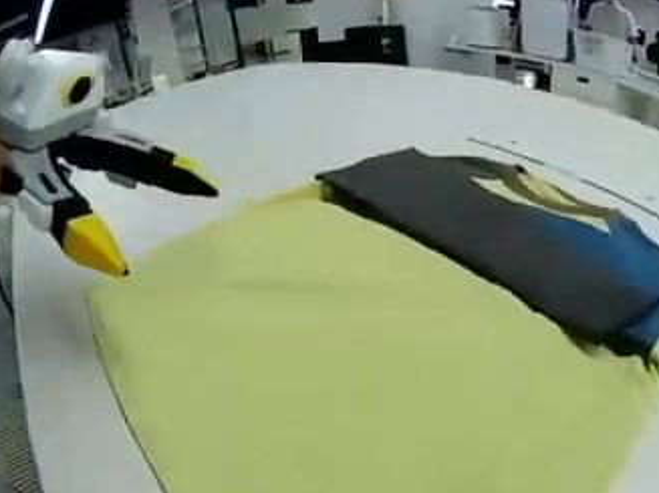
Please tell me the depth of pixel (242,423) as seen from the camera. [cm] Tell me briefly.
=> Pixel (242,423) lies at roughly 18.7 cm from the camera.
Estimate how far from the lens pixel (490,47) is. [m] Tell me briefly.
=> Along the camera's viewing axis, pixel (490,47) is 2.331 m out.
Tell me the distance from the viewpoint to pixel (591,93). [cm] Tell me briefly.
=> Measured from the camera, pixel (591,93) is 187.0 cm away.
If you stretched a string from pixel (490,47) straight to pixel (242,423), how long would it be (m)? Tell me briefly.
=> Pixel (490,47) and pixel (242,423) sit about 2.754 m from each other.
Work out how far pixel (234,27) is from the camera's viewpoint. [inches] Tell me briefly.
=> In camera coordinates, pixel (234,27) has a depth of 228.1 in.
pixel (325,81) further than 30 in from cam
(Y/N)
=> Y.
